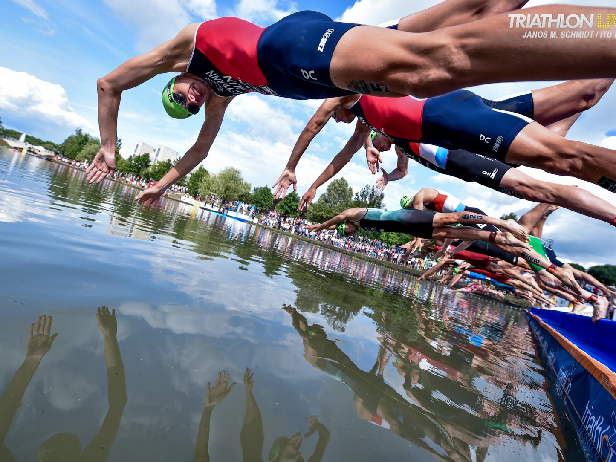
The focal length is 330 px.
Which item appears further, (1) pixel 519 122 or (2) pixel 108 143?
(2) pixel 108 143

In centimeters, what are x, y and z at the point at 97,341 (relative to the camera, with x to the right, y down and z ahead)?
(-101, 53, 162)

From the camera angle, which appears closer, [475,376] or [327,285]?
[475,376]

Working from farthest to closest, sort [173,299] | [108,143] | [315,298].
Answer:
[315,298]
[108,143]
[173,299]

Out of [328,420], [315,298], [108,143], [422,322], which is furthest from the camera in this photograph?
[422,322]

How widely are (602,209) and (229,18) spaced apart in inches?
129

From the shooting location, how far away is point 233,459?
44.2 inches

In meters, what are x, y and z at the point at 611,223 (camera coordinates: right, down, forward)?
(2.31, -0.06, 2.38)

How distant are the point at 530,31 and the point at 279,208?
68.3 metres

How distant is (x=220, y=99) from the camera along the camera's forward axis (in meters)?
3.40

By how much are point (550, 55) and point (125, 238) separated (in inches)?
185

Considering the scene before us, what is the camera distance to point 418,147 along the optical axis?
4.50m

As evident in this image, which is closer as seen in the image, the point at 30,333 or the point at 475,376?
the point at 30,333

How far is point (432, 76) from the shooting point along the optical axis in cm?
145

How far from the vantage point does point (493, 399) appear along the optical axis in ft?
7.85

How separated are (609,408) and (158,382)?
2306mm

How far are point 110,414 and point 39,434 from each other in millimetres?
198

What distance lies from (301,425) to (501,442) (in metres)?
1.20

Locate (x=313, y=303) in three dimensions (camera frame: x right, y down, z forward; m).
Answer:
(0.07, 0.83, 3.75)

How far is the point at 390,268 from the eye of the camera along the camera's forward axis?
2956 centimetres

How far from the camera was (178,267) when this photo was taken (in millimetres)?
3540

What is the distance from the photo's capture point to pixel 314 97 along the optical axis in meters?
2.38

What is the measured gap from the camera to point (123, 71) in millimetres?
2712
